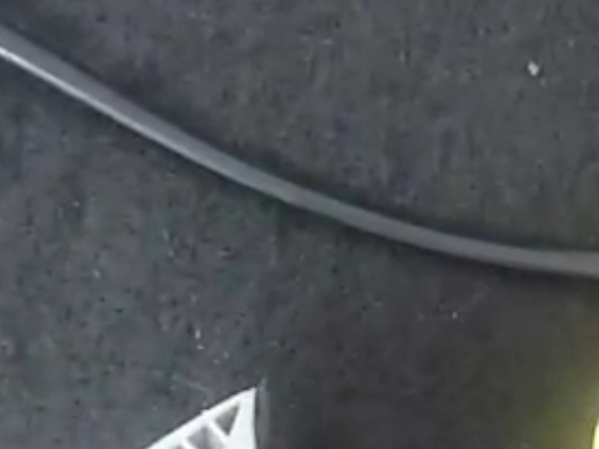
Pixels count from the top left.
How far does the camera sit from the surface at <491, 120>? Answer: Roughly 13.4 cm.
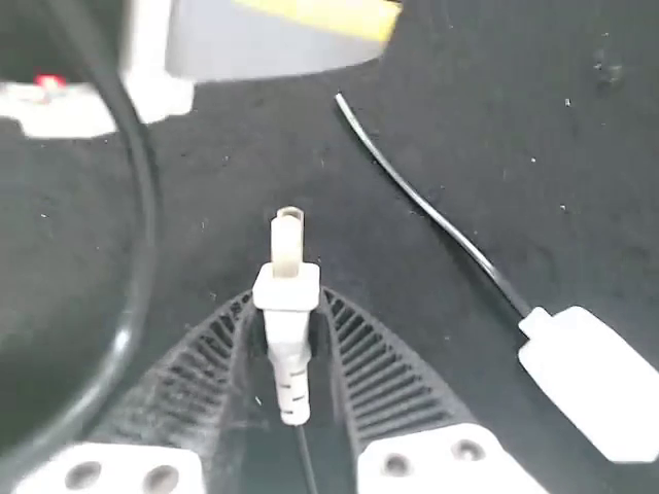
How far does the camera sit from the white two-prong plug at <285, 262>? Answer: Roughly 11.4 cm.
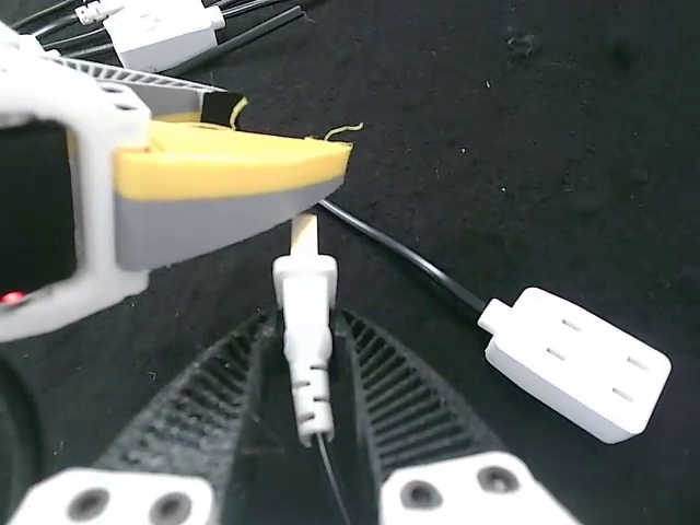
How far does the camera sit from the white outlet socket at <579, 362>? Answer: Roughly 15.2 cm.
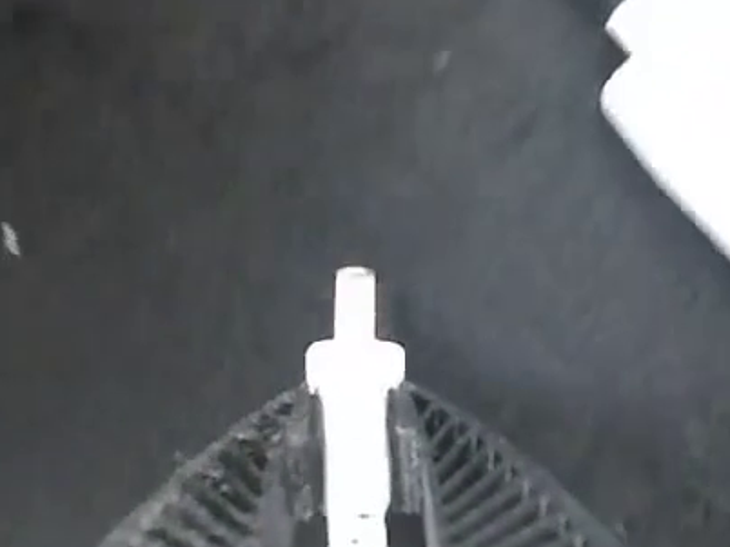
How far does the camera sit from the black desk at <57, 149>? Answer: Roughly 13.7 cm.
